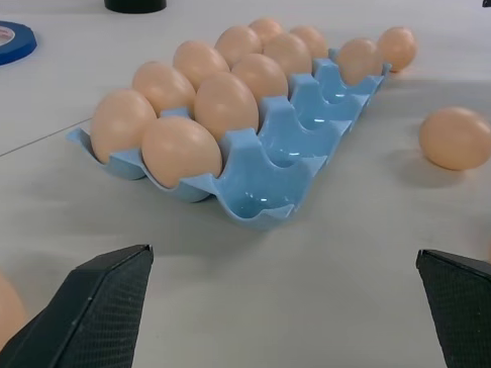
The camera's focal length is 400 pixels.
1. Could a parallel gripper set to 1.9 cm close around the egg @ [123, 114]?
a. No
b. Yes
a
